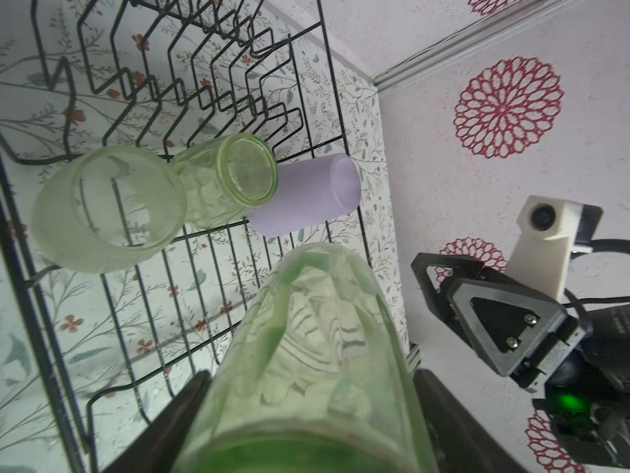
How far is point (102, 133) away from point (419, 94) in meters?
0.747

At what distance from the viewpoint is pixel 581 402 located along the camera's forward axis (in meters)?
0.240

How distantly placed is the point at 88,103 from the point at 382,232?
1.955 ft

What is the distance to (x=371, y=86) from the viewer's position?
71.7cm

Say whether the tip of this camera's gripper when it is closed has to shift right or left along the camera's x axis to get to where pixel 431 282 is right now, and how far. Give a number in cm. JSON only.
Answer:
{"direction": "right", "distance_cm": 10.8}

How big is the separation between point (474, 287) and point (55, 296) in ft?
1.087

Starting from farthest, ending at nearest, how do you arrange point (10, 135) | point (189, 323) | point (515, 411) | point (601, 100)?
point (515, 411) > point (601, 100) > point (189, 323) > point (10, 135)

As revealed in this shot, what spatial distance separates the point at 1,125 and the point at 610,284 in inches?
36.29

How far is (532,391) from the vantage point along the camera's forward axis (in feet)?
0.670

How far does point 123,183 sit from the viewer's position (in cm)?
14.4

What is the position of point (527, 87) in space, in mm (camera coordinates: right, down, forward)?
(479, -313, 591)

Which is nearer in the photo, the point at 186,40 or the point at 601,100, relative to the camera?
the point at 186,40

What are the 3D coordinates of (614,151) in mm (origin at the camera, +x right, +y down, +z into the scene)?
(590, -156, 519)

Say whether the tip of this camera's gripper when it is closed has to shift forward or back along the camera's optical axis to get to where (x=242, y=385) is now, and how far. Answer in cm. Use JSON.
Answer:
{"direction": "back", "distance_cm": 2.6}

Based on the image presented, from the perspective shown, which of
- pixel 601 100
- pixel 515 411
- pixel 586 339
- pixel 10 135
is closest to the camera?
pixel 10 135

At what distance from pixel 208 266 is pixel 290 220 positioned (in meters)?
0.112

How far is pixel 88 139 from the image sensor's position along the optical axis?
0.244m

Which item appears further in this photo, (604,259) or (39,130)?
(604,259)

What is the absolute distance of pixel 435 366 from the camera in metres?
0.775

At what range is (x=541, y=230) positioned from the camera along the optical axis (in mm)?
222

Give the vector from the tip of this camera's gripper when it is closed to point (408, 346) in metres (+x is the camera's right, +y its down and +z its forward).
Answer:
(0.265, 0.243, 0.661)

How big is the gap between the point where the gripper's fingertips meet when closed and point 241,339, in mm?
33

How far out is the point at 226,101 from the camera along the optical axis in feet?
1.185

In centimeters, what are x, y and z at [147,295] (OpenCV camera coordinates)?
(-17.0, 5.5, 26.9)

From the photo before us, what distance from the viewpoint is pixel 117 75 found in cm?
26.6

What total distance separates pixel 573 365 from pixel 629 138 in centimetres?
53.8

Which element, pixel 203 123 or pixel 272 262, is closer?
pixel 203 123
